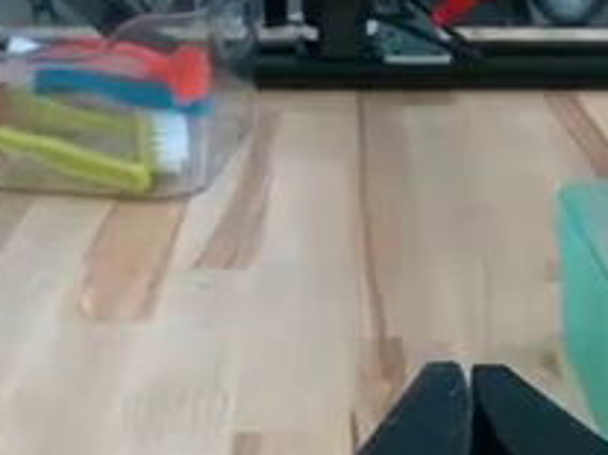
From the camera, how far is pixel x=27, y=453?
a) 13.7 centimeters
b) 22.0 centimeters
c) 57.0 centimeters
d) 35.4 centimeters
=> d) 35.4 centimeters
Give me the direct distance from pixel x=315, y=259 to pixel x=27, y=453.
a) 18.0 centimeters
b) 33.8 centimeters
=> a) 18.0 centimeters
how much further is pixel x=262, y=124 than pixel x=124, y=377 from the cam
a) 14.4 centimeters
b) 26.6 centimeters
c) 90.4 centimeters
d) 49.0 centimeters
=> b) 26.6 centimeters
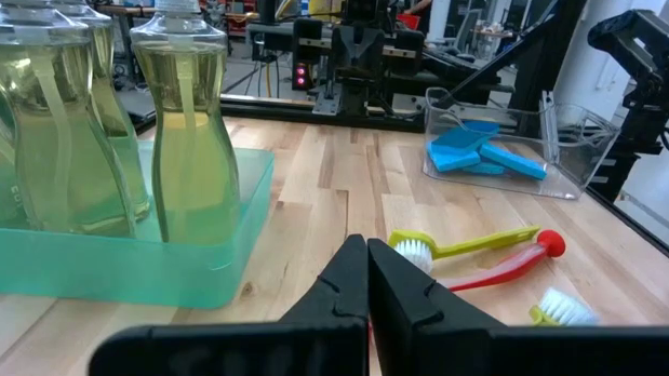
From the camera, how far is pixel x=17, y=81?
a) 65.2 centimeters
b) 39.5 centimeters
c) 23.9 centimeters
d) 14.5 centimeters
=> c) 23.9 centimeters
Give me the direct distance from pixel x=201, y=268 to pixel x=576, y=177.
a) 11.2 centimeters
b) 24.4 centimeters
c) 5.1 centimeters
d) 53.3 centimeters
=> d) 53.3 centimeters
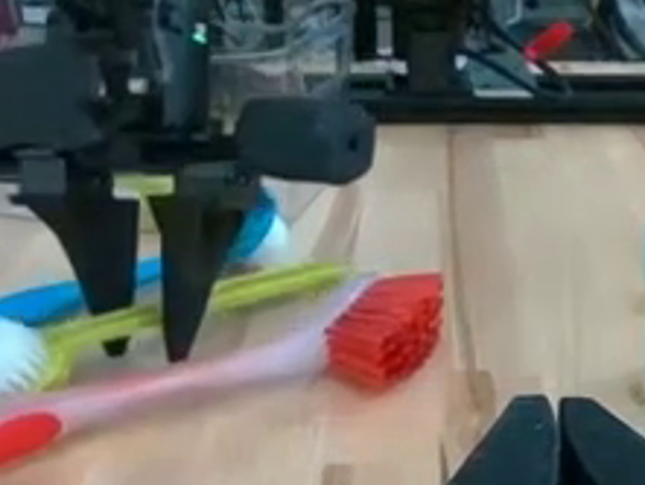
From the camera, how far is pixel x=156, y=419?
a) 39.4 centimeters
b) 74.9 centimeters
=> a) 39.4 centimeters
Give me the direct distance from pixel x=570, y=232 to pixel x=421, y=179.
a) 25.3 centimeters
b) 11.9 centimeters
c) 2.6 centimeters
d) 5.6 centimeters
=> b) 11.9 centimeters
